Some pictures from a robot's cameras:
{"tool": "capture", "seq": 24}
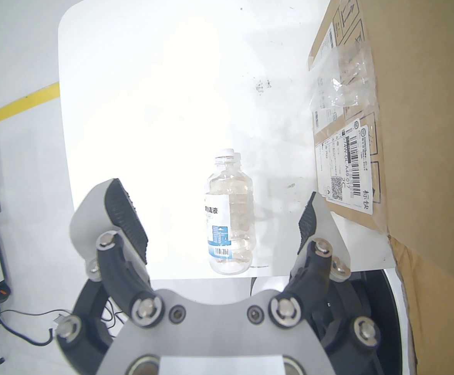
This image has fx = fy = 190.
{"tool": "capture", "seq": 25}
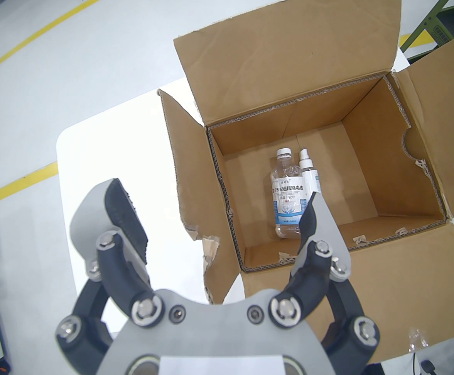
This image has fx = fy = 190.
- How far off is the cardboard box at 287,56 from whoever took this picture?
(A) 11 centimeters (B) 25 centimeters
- B
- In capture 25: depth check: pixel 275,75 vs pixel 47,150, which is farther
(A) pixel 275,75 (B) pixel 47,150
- B
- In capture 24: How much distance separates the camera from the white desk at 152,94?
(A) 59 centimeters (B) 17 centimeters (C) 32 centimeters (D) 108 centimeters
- C
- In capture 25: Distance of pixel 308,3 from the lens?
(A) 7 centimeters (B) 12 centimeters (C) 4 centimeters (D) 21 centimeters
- D
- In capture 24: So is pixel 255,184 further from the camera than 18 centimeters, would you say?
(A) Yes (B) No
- A
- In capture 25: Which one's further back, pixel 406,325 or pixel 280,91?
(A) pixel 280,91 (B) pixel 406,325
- A
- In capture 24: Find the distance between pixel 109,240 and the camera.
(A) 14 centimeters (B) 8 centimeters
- B
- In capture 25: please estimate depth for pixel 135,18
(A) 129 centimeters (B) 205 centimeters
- A
